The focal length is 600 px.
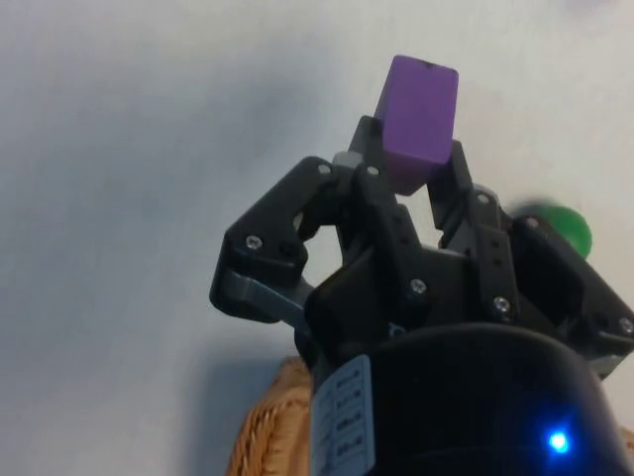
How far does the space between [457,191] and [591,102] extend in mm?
216

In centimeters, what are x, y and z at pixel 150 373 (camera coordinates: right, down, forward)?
(-12.2, 9.1, 43.9)

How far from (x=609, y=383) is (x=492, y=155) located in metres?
0.23

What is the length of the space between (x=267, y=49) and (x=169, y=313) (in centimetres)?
19.0

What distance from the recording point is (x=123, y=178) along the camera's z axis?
36.0cm

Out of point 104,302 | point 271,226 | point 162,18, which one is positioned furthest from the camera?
point 104,302

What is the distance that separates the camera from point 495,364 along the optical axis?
0.11 metres

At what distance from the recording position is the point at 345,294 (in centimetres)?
14.4

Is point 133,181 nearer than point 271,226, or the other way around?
point 271,226

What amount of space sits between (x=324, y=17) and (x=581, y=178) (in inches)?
7.60

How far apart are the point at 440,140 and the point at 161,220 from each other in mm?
217

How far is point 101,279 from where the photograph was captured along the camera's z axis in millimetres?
395

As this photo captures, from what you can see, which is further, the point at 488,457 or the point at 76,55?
the point at 76,55

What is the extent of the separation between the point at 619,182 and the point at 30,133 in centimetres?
35.9

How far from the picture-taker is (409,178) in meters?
0.22

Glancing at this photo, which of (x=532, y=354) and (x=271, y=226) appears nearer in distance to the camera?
(x=532, y=354)

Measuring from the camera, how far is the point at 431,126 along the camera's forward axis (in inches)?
8.42

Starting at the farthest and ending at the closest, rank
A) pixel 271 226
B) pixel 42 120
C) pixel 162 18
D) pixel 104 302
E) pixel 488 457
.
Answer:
pixel 104 302, pixel 42 120, pixel 162 18, pixel 271 226, pixel 488 457

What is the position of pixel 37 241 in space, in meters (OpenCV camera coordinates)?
(-0.175, -0.004, 0.377)

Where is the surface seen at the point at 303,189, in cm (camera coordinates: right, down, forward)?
(-0.4, -1.7, 17.5)

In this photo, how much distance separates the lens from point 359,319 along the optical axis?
5.42 inches

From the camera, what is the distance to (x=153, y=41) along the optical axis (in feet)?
1.05

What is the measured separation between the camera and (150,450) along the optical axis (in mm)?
479
